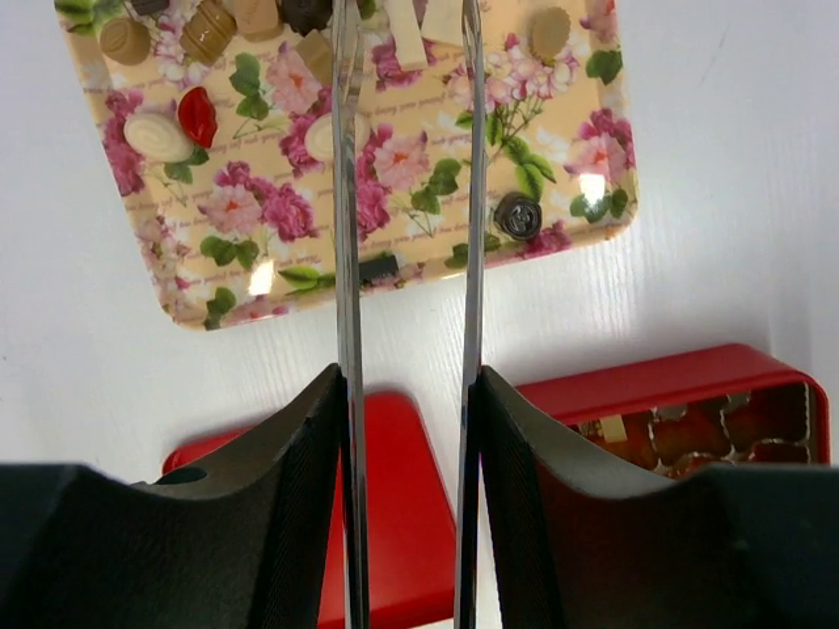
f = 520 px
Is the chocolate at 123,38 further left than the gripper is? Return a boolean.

true

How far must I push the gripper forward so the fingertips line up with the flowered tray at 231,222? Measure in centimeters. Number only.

16.6

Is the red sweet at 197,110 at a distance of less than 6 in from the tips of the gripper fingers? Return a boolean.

false

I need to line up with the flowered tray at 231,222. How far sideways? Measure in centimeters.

left: 11.2

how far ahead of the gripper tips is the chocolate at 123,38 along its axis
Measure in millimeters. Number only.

217

